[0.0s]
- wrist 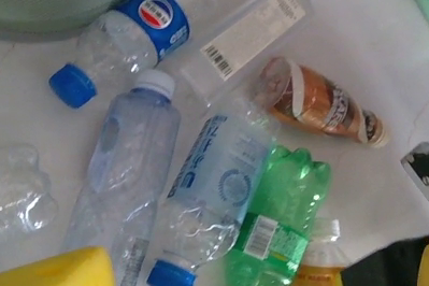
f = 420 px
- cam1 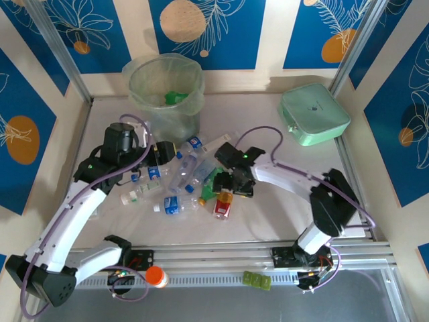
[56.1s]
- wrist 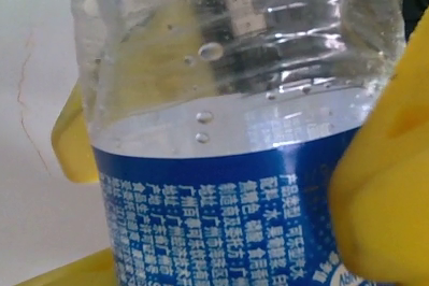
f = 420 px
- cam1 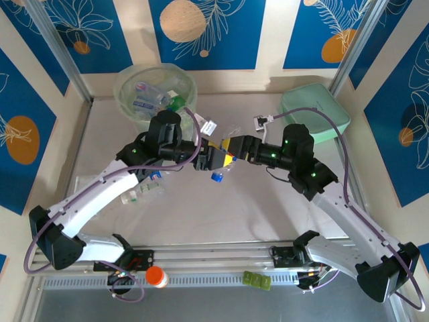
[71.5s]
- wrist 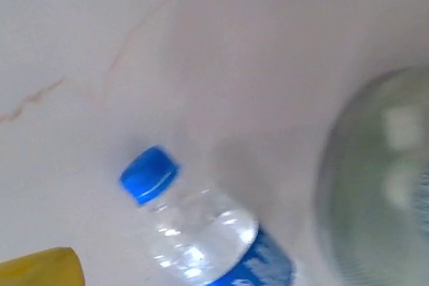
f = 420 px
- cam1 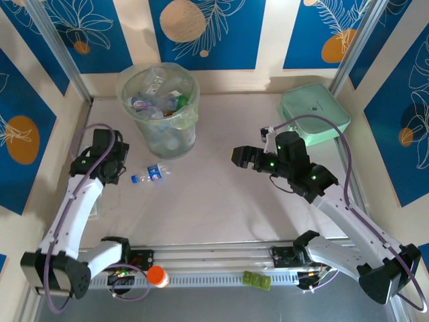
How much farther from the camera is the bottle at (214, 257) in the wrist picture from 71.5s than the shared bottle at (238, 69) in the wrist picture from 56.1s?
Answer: 0.172 m
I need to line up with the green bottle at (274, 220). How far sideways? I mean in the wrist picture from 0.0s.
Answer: Right by 0.010 m
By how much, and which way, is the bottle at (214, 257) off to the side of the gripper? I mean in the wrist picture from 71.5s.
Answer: Left by 0.026 m
